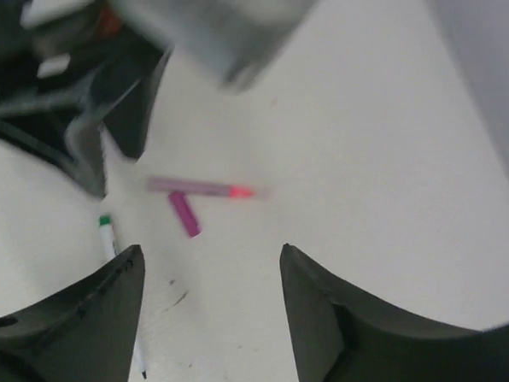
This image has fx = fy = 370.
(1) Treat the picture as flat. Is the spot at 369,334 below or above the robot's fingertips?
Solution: below
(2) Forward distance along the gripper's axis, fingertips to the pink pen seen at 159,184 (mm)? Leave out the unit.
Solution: 143
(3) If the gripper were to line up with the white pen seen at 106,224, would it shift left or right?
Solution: left
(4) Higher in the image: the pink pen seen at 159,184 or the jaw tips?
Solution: the pink pen seen at 159,184
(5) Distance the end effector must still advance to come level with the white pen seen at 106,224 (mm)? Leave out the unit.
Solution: 103
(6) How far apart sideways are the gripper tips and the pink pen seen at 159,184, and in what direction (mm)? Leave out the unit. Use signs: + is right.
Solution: -50
